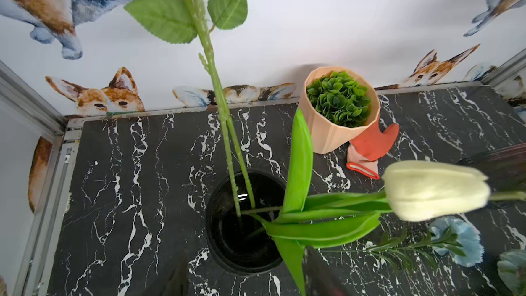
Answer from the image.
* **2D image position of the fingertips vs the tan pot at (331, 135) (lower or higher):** Lower.
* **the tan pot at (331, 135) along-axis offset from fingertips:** 0.245 m.
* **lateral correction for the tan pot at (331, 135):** Right.
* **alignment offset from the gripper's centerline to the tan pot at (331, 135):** 0.142 m right, 0.050 m down.
